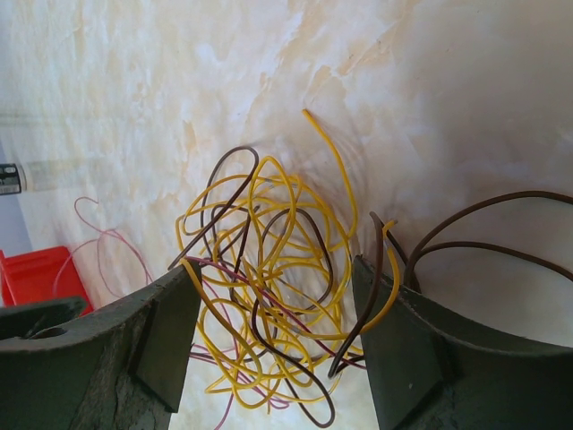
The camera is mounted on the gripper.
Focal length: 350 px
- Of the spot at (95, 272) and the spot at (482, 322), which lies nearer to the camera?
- the spot at (482, 322)
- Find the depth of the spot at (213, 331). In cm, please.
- 25.5 cm
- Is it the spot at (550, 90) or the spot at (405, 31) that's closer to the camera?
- the spot at (550, 90)
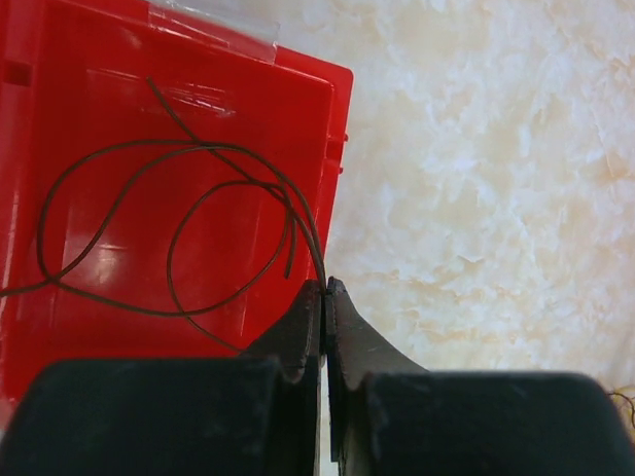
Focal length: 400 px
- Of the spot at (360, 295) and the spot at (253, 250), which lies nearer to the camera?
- the spot at (253, 250)
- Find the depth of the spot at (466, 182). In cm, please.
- 29.8 cm
